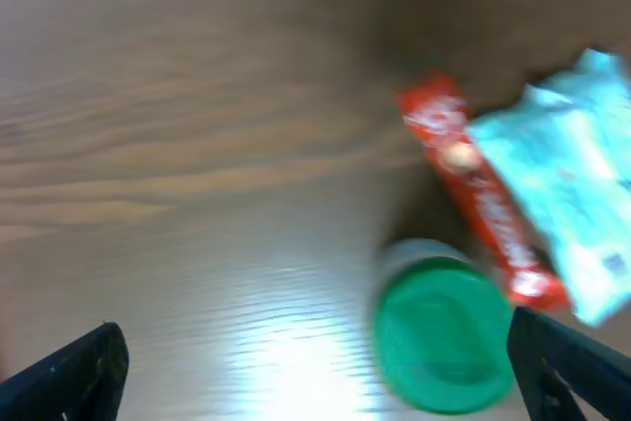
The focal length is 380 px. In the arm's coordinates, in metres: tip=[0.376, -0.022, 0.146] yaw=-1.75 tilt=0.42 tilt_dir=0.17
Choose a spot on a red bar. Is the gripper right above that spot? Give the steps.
Red bar: at (475, 200)
Spot straight below the gripper: (345, 254)
Error right in the picture: about 0.077 m
Error up in the picture: about 0.036 m
Picture right, in the arm's axes = (cos(yaw), sin(yaw)) = (cos(-1.75), sin(-1.75)) = (-0.178, -0.984)
Picture up, in the arm's axes = (-sin(yaw), cos(yaw)) = (0.984, -0.178)
Move = error right * picture right + error up * picture up = 0.077 * (-0.178, -0.984) + 0.036 * (0.984, -0.178) = (0.022, -0.082) m
Goal = tip + move = (0.376, -0.022) + (0.022, -0.082) = (0.398, -0.104) m
Length of the move = sqrt(0.022^2 + (-0.082)^2) = 0.085 m
Lined up (within 0.02 m)? 0.085 >= 0.02, so no
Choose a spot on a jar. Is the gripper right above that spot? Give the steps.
Jar: at (439, 343)
Spot straight below the gripper: (345, 254)
Error right in the picture: about 0.045 m
Error up in the picture: about -0.022 m
Picture right, in the arm's axes = (cos(yaw), sin(yaw)) = (cos(-1.75), sin(-1.75)) = (-0.178, -0.984)
Picture up, in the arm's axes = (-sin(yaw), cos(yaw)) = (0.984, -0.178)
Move = error right * picture right + error up * picture up = 0.045 * (-0.178, -0.984) + (-0.022) * (0.984, -0.178) = (-0.030, -0.040) m
Goal = tip + move = (0.376, -0.022) + (-0.030, -0.040) = (0.346, -0.062) m
Length of the move = sqrt((-0.030)^2 + (-0.040)^2) = 0.050 m
Lined up (within 0.02 m)? 0.050 >= 0.02, so no
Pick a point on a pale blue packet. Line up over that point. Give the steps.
Pale blue packet: at (591, 176)
Spot straight below the gripper: (345, 254)
Error right in the picture: about 0.138 m
Error up in the picture: about 0.050 m
Picture right, in the arm's axes = (cos(yaw), sin(yaw)) = (cos(-1.75), sin(-1.75)) = (-0.178, -0.984)
Picture up, in the arm's axes = (-sin(yaw), cos(yaw)) = (0.984, -0.178)
Move = error right * picture right + error up * picture up = 0.138 * (-0.178, -0.984) + 0.050 * (0.984, -0.178) = (0.025, -0.145) m
Goal = tip + move = (0.376, -0.022) + (0.025, -0.145) = (0.401, -0.167) m
Length of the move = sqrt(0.025^2 + (-0.145)^2) = 0.147 m
Lined up to begin with (within 0.02 m)? 0.147 >= 0.02, so no
